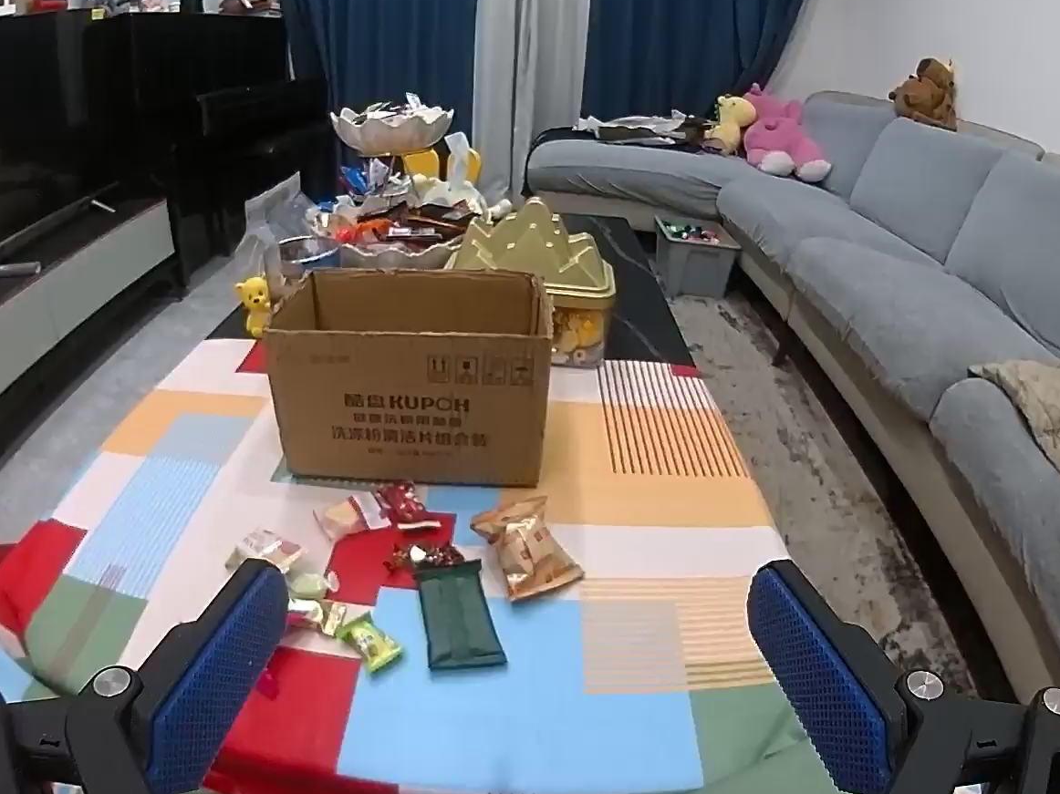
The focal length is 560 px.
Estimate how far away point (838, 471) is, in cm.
115.2
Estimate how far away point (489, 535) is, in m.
0.417
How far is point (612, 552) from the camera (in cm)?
44.7
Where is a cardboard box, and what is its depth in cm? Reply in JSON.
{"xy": [406, 374], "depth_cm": 43.1}
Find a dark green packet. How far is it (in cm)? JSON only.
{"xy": [452, 596], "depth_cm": 39.0}
